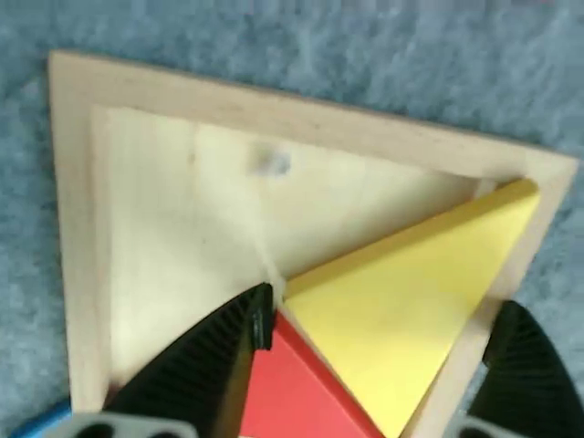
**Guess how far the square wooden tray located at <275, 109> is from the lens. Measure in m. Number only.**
0.096

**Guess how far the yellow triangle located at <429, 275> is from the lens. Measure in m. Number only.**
0.107

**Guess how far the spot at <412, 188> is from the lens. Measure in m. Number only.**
0.107

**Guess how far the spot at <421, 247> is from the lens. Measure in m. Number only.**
0.104

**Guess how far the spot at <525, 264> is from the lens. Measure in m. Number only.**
0.107

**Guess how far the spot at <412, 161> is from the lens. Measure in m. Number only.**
0.100

